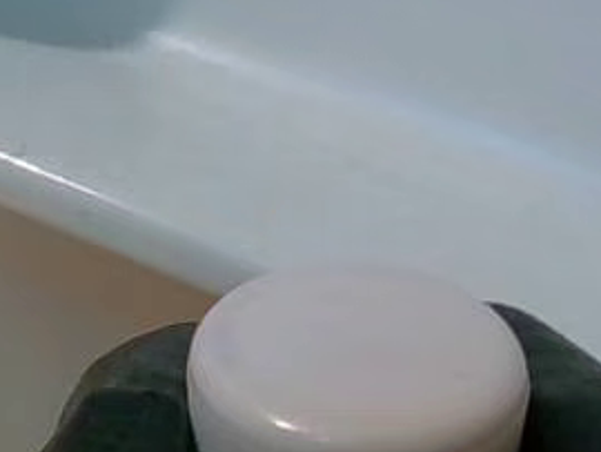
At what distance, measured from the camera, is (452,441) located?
66 millimetres

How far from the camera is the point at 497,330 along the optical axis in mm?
77

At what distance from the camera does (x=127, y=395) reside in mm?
72

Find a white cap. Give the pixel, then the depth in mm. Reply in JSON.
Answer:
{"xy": [357, 388], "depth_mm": 70}

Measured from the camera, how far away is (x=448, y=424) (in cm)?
6.7

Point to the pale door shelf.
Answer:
(230, 205)

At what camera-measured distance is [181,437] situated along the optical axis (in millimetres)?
70

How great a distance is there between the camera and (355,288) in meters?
0.082
